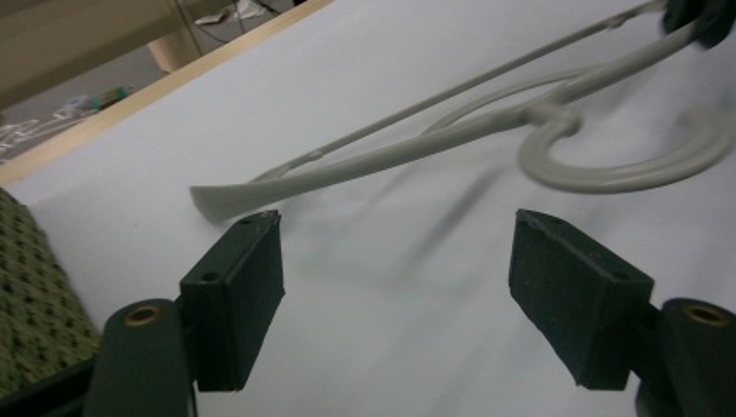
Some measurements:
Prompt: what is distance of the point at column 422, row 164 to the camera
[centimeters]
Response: about 28.5 centimetres

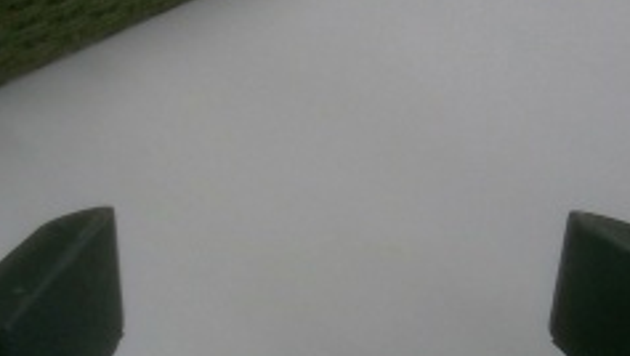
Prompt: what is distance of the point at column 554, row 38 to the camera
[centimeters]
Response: about 37.6 centimetres

